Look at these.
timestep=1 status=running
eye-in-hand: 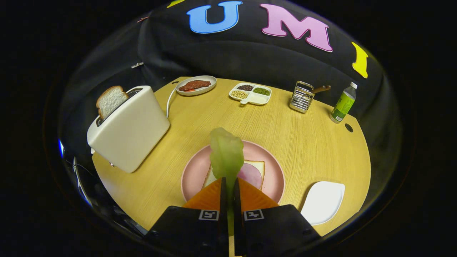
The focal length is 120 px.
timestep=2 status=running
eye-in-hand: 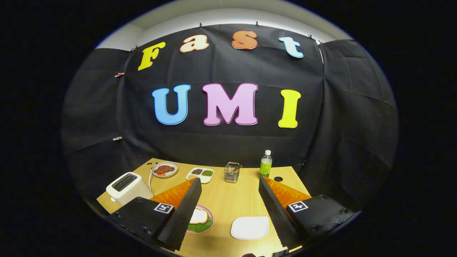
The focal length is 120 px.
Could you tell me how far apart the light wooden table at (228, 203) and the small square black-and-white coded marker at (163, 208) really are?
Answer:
498 millimetres.
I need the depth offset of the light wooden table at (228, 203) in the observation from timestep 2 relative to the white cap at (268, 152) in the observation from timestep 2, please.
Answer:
-135 millimetres.
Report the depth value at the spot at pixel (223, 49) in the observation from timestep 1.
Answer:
467 millimetres.
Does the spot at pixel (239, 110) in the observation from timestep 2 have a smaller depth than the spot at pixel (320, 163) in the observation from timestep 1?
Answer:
No.
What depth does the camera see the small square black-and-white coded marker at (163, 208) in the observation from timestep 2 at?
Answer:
61 millimetres.
